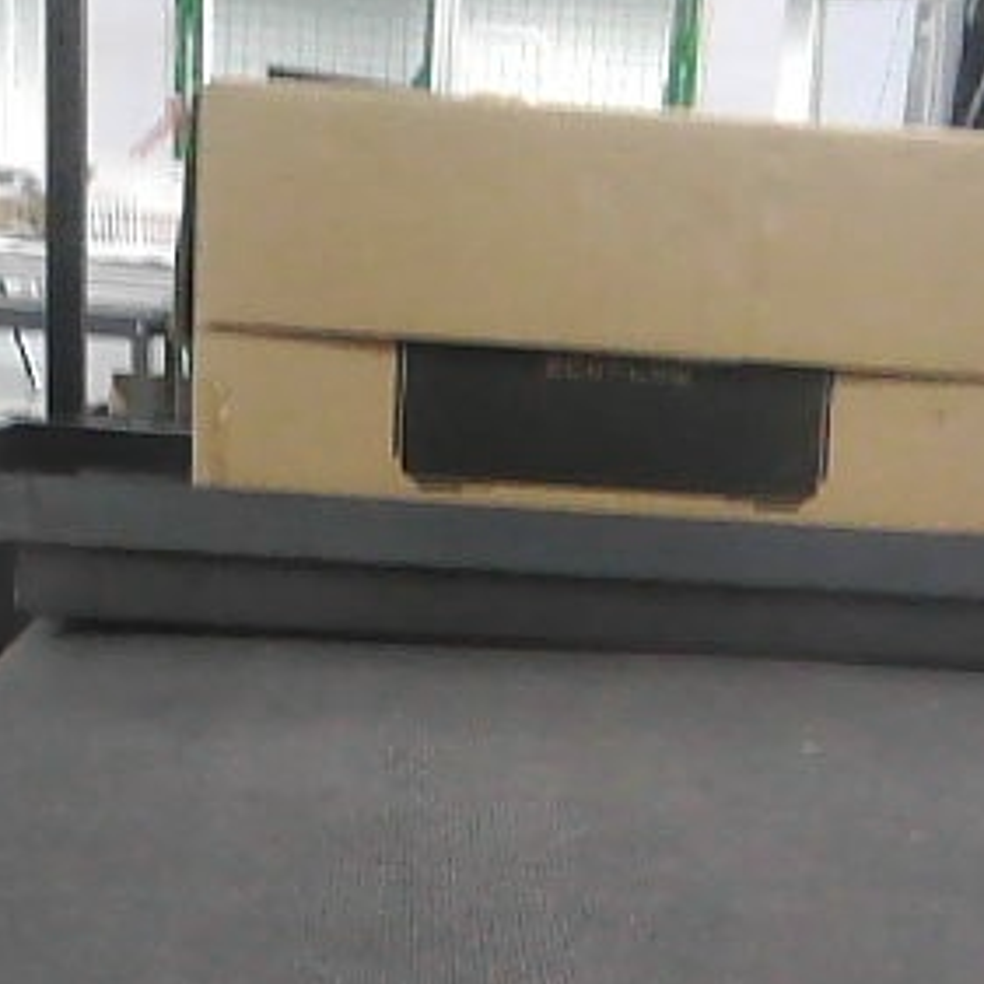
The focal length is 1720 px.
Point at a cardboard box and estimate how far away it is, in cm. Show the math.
Position in the image: (488, 302)
Edges: (591, 509), (620, 117)
Size in the image = √((620 − 591)² + (509 − 117)²) = 393 px
Actual size ≈ 20.5 cm
Distance from the camera = focal length × actual size / size in the image = 1720 × 20.5 / 393 = 89.7 cm
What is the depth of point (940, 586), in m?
0.94
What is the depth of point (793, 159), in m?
0.91
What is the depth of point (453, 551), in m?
0.91
